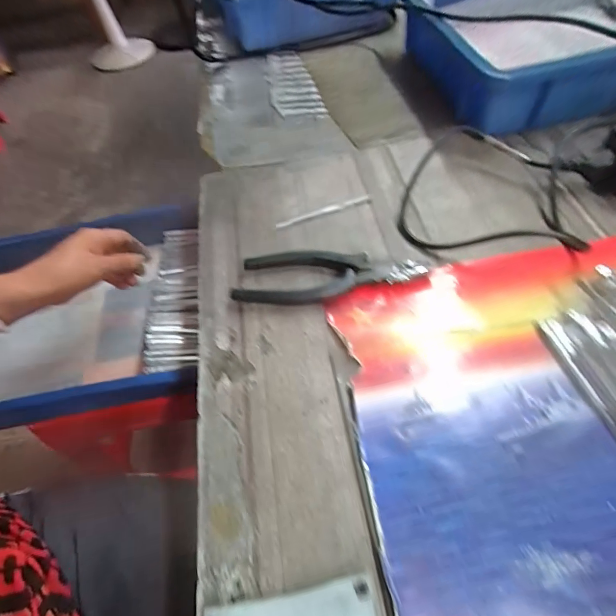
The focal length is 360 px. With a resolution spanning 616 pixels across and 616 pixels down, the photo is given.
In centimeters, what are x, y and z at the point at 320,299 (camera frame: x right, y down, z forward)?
(1.1, -0.7, 30.8)

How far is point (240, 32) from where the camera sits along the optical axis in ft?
1.985

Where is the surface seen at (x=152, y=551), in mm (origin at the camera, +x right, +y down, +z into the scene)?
(-137, 215, 317)

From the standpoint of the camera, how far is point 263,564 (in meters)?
0.214

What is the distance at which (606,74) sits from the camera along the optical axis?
353mm

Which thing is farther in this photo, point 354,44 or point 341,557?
point 354,44

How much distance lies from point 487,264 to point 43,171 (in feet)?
5.988

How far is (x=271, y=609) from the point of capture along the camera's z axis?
196 millimetres

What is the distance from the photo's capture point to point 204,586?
0.684 feet

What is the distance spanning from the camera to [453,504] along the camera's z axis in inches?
8.68

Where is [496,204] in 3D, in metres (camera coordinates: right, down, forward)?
(0.187, -0.103, 0.356)

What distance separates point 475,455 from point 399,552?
3.03 inches

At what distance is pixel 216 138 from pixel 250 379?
33.7 cm

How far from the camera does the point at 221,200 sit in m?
0.380

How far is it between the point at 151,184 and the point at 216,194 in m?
1.241

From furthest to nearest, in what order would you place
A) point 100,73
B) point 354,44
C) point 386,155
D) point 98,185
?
1. point 100,73
2. point 98,185
3. point 354,44
4. point 386,155

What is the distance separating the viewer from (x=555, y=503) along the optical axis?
0.217m

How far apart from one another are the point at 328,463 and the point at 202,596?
10.2 centimetres

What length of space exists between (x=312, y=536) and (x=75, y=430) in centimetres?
40.0

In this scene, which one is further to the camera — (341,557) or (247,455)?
(247,455)

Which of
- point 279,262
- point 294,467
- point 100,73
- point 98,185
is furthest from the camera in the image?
point 100,73

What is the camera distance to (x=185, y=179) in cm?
143.9
